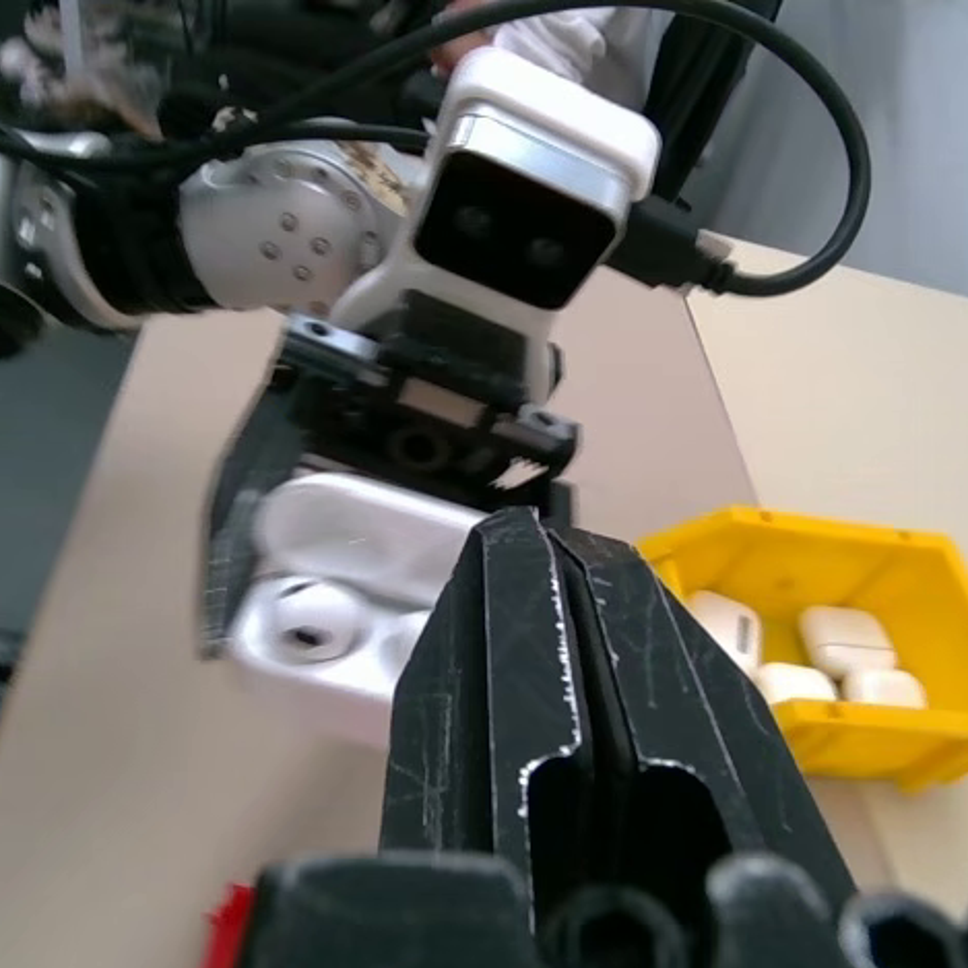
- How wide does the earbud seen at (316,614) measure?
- Around 1.6 centimetres across.
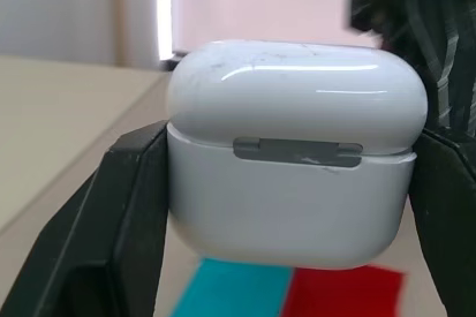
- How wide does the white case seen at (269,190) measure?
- Around 4.8 centimetres across.
